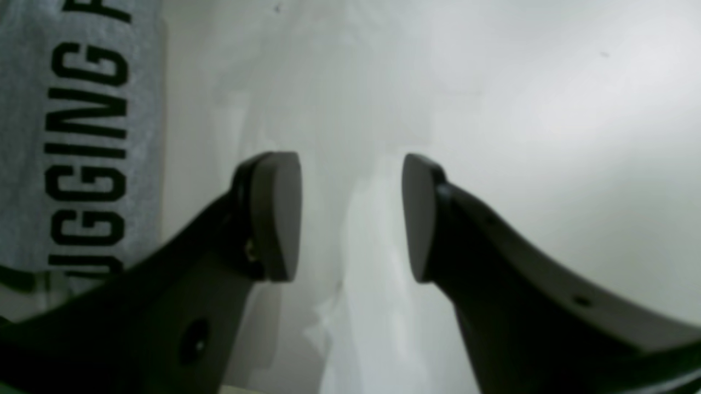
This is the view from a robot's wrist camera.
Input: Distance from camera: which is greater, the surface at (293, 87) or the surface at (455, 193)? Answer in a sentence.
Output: My answer is the surface at (293, 87).
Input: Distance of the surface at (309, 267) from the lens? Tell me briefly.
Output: Maybe 20.3 centimetres.
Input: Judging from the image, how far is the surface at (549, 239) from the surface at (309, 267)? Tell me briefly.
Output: Somewhere around 16.3 centimetres.
